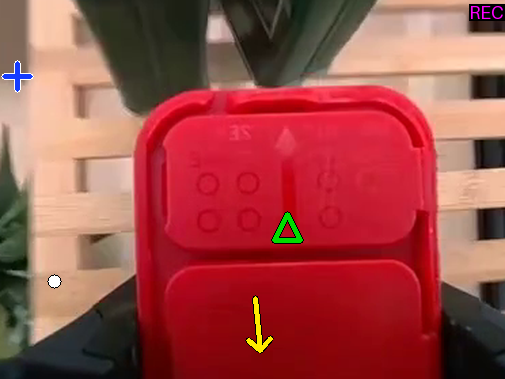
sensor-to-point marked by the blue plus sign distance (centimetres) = 31.0
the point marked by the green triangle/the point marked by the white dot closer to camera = point marked by the green triangle
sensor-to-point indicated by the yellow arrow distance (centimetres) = 6.3
